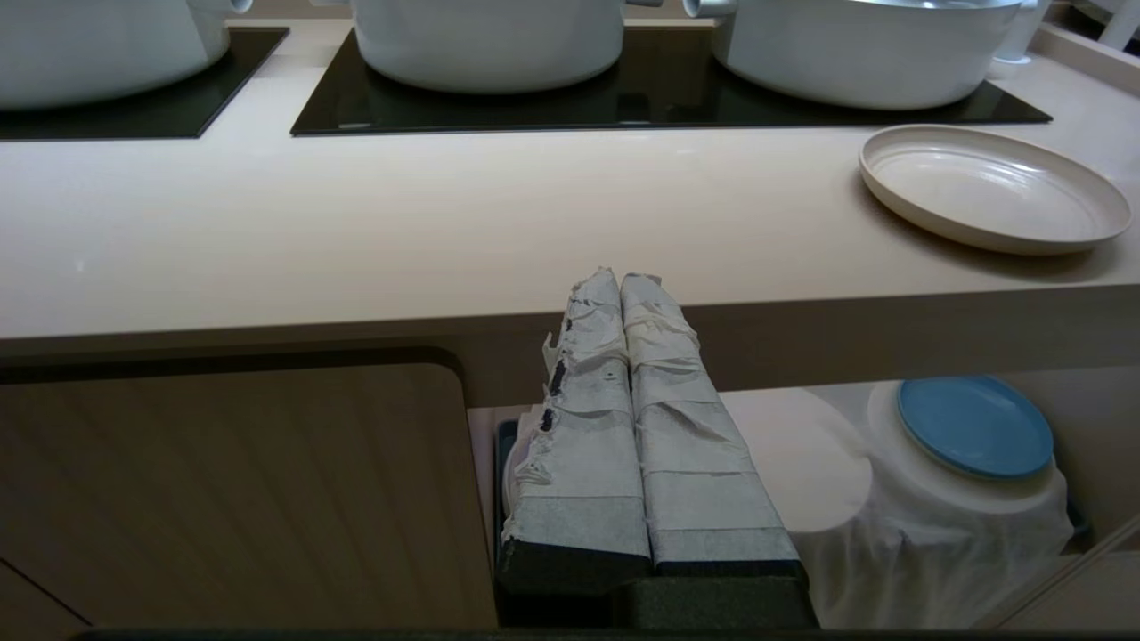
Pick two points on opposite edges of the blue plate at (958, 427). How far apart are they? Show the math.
True span ≈ 19.2 cm
Endpoints: (907, 427), (1048, 427)
Apparent span = 1048 - 907 = 141 px
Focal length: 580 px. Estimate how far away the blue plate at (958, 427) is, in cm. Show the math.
Distance from the camera = focal length × true span / apparent span = 580 × 19.2 / 141 = 79.0 cm
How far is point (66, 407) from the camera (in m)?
0.390
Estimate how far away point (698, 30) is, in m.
0.850
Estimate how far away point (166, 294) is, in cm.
38.1
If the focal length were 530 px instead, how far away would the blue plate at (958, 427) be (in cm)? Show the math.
Distance from the camera = focal length × true span / apparent span = 530 × 19.2 / 141 = 72.2 cm
